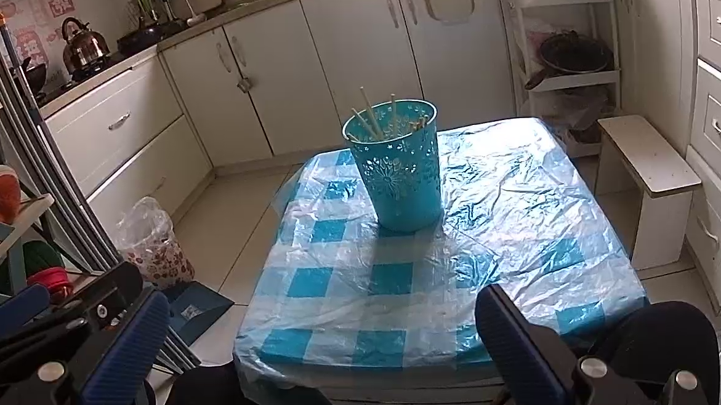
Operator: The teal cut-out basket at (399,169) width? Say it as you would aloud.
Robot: four inches
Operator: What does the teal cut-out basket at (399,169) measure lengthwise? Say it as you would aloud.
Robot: eight inches
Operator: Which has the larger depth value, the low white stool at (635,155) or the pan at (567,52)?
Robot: the pan
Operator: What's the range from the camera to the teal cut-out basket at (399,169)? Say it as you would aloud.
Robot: nineteen inches
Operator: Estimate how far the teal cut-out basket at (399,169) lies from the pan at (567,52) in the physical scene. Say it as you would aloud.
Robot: forty-one inches
